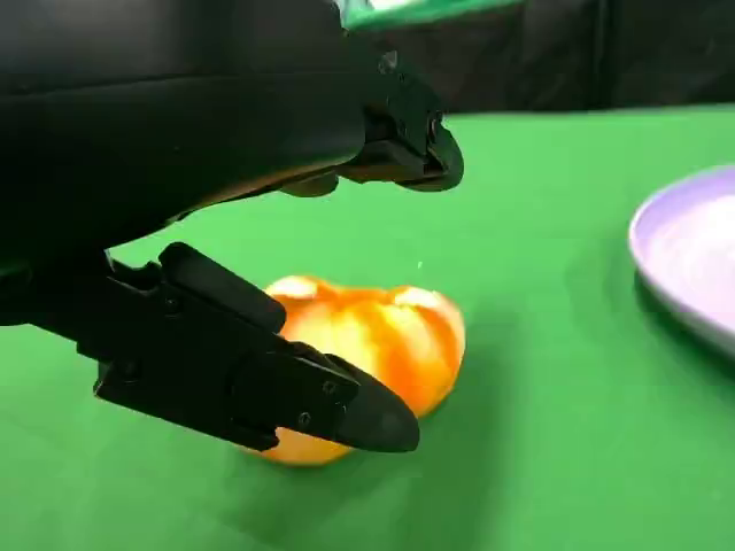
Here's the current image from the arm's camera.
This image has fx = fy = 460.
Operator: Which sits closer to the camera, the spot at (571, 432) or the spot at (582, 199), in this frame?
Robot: the spot at (571, 432)
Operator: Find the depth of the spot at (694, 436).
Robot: 0.144 metres
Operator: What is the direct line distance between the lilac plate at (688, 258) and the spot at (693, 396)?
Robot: 0.083 metres
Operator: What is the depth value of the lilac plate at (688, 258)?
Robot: 0.211 metres
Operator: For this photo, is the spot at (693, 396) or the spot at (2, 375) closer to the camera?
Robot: the spot at (693, 396)
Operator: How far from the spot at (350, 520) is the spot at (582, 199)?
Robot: 0.241 metres
